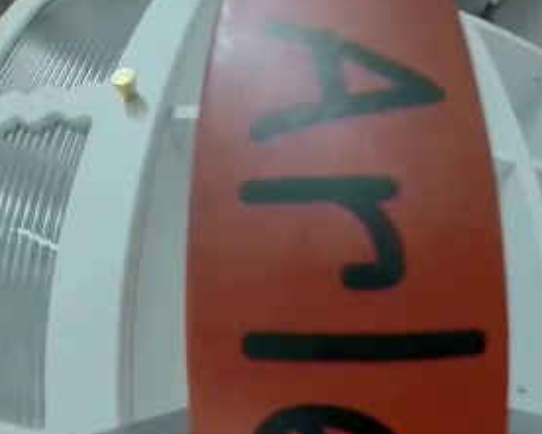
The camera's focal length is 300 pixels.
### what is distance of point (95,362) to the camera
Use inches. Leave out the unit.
6.9

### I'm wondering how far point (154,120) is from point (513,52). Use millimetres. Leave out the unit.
623

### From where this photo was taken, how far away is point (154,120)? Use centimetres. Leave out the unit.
24.8

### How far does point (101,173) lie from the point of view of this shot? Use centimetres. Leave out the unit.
22.5

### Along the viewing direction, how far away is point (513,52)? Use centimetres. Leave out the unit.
41.9

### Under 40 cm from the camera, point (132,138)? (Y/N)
Y

